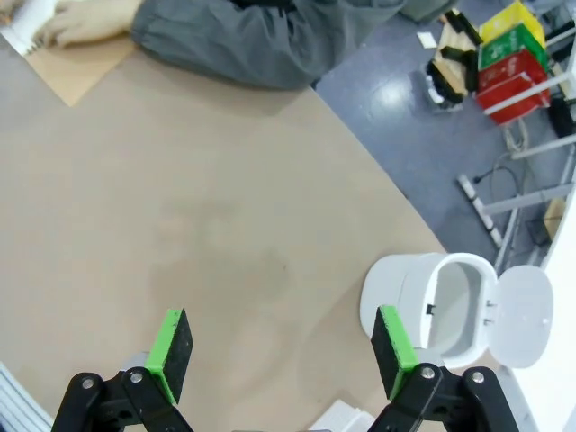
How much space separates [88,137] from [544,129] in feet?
10.142

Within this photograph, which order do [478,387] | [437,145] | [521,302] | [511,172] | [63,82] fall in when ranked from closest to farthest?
1. [478,387]
2. [521,302]
3. [63,82]
4. [437,145]
5. [511,172]

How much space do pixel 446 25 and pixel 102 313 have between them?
96.23 inches

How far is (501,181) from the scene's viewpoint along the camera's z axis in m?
1.796

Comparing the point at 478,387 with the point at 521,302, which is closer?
the point at 478,387

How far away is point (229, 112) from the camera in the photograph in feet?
1.344

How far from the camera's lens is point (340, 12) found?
1.081ft

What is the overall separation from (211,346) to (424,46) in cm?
206.0

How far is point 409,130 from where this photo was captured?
1.597 meters

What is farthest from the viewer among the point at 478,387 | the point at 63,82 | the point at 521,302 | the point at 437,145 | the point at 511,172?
the point at 511,172

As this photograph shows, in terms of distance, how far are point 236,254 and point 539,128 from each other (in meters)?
2.866

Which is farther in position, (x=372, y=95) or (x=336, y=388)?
(x=372, y=95)

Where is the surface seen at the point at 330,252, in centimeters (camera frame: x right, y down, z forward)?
(5.7, 3.9, 43.1)

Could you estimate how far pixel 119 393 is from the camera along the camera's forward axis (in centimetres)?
8.4

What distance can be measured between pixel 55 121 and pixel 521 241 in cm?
240.1

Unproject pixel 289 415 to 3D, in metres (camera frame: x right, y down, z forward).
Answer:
(0.002, 0.263, 0.394)

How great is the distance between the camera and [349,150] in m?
0.453

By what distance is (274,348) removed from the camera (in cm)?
39.8

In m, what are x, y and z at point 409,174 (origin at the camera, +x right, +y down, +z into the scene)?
(0.612, -0.246, 1.566)

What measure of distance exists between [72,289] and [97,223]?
0.089 m

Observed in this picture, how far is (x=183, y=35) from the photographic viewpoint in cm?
33.3

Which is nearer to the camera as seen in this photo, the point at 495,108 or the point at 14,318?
the point at 14,318

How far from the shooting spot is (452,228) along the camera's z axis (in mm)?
1616
